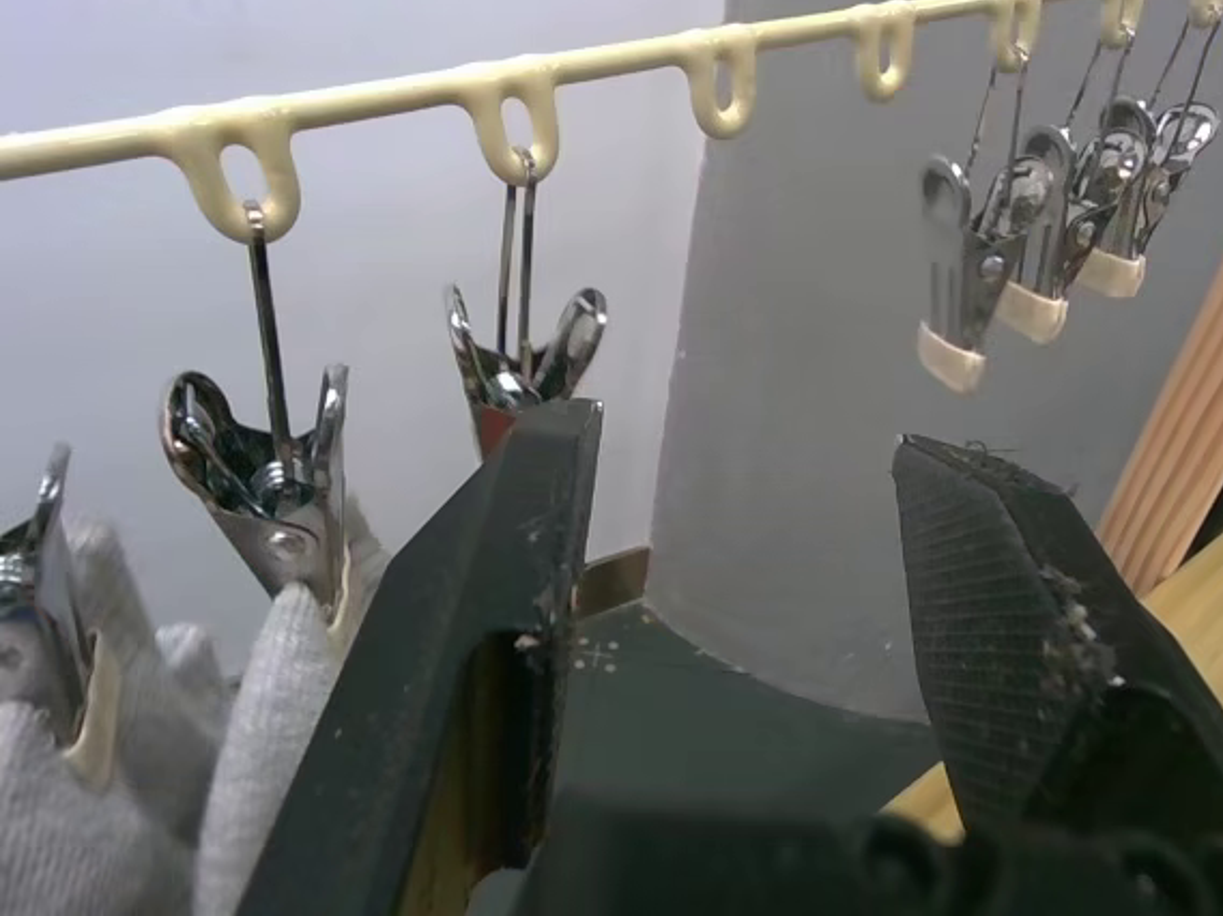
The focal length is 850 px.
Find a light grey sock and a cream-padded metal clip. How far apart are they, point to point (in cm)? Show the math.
Light grey sock: pixel (82, 852), depth ≈ 12.5 cm
Cream-padded metal clip: pixel (882, 24), depth ≈ 18.0 cm
Gap across the image ≈ 19.9 cm
Depth gap = 18.0 − 12.5 = 5.5 cm
Distance = √(gap across the image² + depth gap²) = √(19.9² + 5.5²) = 20.6 cm
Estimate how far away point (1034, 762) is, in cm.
6.8
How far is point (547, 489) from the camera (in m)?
0.08
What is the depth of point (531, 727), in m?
0.07
